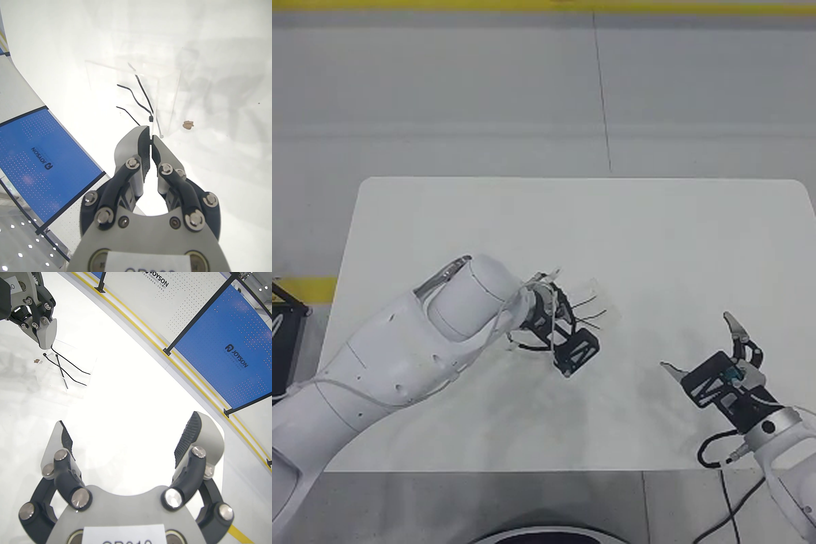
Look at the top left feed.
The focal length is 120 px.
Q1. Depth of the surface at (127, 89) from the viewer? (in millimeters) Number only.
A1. 173

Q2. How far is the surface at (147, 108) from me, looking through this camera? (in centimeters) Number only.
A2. 16.7

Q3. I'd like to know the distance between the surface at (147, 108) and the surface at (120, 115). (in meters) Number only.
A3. 0.061

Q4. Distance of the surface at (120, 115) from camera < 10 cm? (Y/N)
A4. N.

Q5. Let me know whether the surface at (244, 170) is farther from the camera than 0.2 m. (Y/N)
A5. N.

